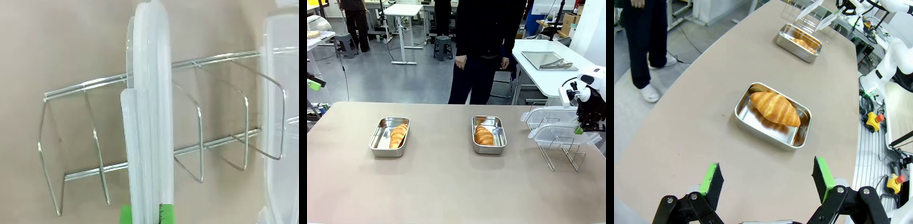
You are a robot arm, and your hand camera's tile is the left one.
Between the point at (61, 64) and the point at (127, 223), the greater distance from the camera belongs to the point at (61, 64).
The vector from the point at (42, 211) to the point at (217, 158) has a length of 20.6 cm.
The point at (52, 166) appears at a camera distance of 27.9 cm.
In the real scene, the point at (87, 206) and the point at (61, 64) are separated by 15.6 cm, point to point.
